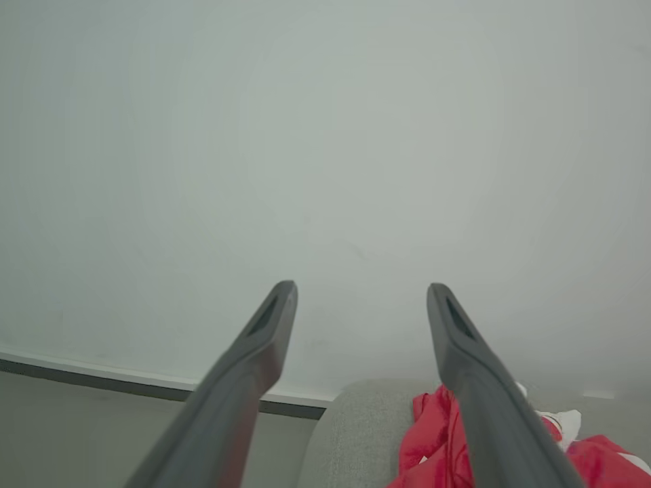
Q: What is the distance between the camera and the point at (489, 463)?
A) 56 millimeters B) 220 millimeters C) 111 millimeters
A: A
Q: Compute the depth of the point at (576, 175) in camera coordinates.
A) 493 millimeters B) 842 millimeters
A: A
Q: The point at (217, 224) and the point at (61, 394): which of them is farther from the lens?
A) the point at (61, 394) B) the point at (217, 224)
A: A
Q: Of the two, the point at (289, 171) and the point at (44, 237), which is closest to the camera?
A) the point at (44, 237) B) the point at (289, 171)
A: B
Q: How much distance separates the camera from the point at (81, 43)?
A) 319 millimeters B) 602 millimeters
A: B
